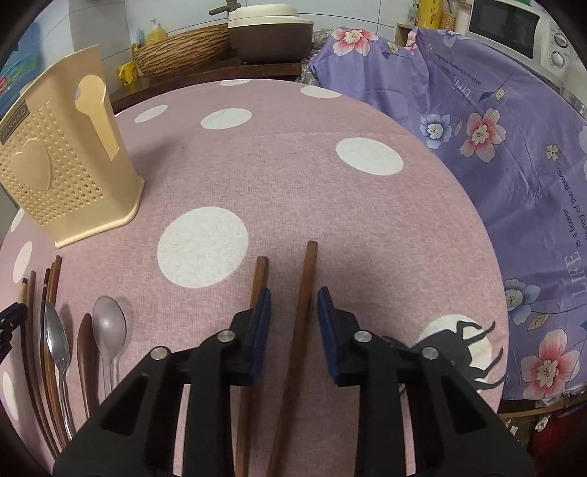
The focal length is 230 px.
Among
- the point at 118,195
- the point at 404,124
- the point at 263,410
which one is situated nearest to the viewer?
the point at 263,410

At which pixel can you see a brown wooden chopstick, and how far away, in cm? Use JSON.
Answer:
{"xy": [302, 300], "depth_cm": 12.8}

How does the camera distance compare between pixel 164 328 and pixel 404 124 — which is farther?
pixel 404 124

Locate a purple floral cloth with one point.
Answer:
(495, 146)

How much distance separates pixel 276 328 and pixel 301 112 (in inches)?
10.54

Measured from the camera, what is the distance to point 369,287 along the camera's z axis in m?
0.133

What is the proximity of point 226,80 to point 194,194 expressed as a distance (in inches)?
14.26

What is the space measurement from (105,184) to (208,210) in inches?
3.64

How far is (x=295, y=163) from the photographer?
20.3cm

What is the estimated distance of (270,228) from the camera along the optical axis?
0.160 m

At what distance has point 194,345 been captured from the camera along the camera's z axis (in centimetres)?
11.1

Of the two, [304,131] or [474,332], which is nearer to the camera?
[474,332]

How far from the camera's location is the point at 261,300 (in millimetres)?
106

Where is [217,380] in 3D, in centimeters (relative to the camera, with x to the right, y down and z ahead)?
(-2.3, 4.3, 5.5)

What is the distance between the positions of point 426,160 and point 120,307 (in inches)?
12.69

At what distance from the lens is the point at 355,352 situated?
7.3cm

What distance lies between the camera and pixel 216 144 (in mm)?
226

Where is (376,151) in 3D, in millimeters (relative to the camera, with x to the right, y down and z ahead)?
(88, -92, 219)

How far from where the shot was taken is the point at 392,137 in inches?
9.47
